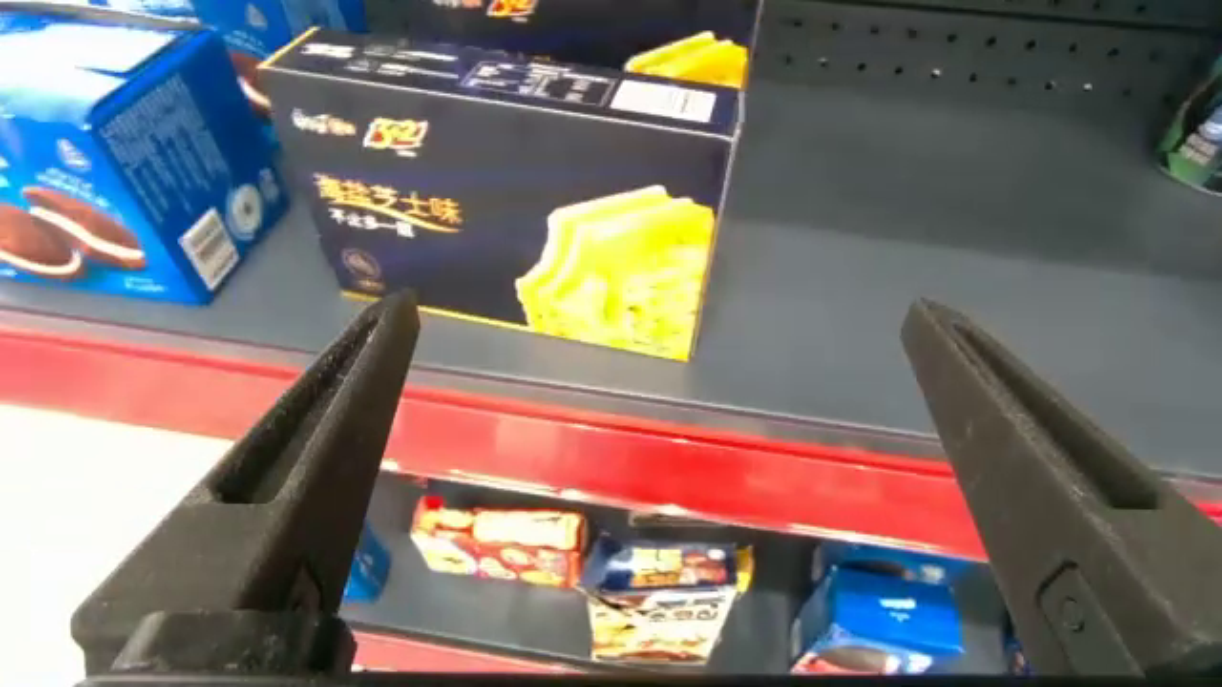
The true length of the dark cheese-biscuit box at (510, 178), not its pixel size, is 16 cm.
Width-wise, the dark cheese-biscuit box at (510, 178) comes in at 11 cm.
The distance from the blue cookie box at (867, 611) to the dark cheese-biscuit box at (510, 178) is 44 cm.
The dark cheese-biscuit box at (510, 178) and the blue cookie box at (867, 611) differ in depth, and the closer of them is the dark cheese-biscuit box.
